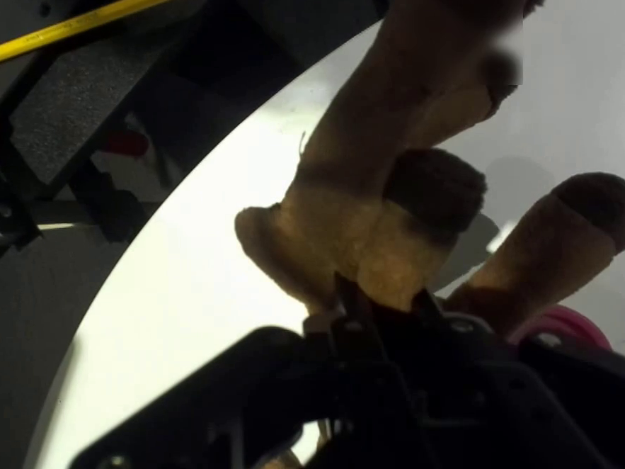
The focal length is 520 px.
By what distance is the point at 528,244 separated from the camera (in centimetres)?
14.6

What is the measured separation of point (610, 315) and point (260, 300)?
182mm

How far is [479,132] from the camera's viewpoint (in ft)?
0.887

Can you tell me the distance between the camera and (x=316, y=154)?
5.38 inches

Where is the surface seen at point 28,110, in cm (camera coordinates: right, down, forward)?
(-15.4, -6.7, 27.3)

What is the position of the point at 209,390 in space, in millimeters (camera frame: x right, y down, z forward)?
(-20, 31, 102)

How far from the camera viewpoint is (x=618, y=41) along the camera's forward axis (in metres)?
0.253

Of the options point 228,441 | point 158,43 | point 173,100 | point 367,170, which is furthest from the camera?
point 173,100

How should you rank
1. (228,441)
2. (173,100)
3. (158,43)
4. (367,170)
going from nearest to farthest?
1. (228,441)
2. (367,170)
3. (158,43)
4. (173,100)

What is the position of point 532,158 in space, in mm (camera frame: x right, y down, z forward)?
(109, -38, 266)

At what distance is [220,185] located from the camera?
303 millimetres

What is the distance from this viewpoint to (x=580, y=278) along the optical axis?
0.142m

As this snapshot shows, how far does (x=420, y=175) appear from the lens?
13.3 cm

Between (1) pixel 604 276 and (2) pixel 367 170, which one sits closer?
(2) pixel 367 170

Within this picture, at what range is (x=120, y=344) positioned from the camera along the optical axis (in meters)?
0.330

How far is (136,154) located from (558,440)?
27.9cm

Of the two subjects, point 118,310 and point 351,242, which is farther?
point 118,310

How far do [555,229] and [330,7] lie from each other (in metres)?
0.193

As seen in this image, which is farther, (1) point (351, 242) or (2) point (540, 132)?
(2) point (540, 132)

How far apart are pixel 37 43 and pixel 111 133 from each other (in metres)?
0.055

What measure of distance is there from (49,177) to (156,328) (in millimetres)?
111

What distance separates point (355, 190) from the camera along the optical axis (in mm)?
135

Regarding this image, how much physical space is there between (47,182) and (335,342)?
223 mm
